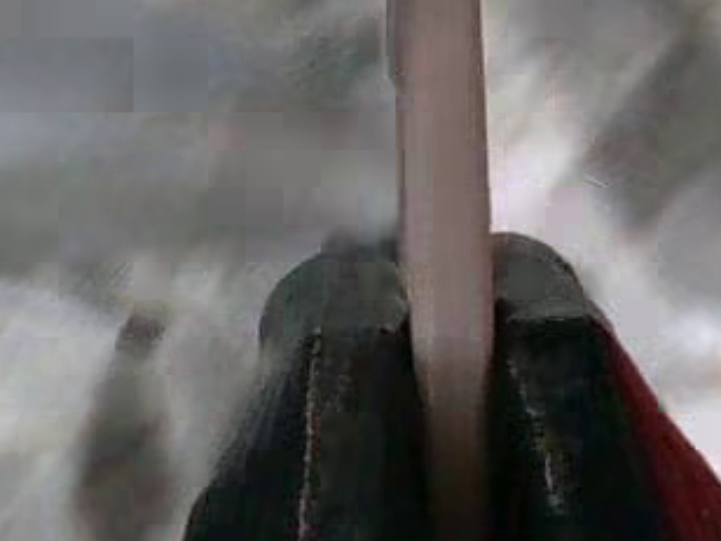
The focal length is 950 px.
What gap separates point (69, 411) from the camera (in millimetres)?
922

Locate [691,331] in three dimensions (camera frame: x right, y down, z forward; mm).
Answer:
(252, 46, 718)

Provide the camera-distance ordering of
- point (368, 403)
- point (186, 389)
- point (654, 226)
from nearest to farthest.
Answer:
1. point (368, 403)
2. point (654, 226)
3. point (186, 389)

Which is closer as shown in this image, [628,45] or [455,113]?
[455,113]

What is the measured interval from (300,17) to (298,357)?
89.1cm

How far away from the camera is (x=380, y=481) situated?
6.2cm

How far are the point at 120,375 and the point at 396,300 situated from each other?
0.873 metres

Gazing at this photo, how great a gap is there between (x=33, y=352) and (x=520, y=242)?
0.927m

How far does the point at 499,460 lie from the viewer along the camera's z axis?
2.72 inches

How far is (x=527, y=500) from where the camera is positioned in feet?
0.205

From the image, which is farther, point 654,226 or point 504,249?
point 654,226

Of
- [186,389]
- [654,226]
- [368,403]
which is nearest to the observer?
[368,403]

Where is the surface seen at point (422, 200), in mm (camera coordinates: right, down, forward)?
(5, -6, 77)

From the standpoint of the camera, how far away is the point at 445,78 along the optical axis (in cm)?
7.9

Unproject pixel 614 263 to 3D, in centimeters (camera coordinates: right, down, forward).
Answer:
(20.4, -0.6, 75.5)

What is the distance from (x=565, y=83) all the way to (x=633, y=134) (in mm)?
79

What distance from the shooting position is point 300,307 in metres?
0.078

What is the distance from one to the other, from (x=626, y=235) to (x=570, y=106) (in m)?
0.130

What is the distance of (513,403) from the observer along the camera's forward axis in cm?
6.8

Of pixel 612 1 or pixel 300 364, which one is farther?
pixel 612 1

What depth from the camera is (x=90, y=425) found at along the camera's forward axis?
913 mm

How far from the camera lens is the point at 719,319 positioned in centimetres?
71.2
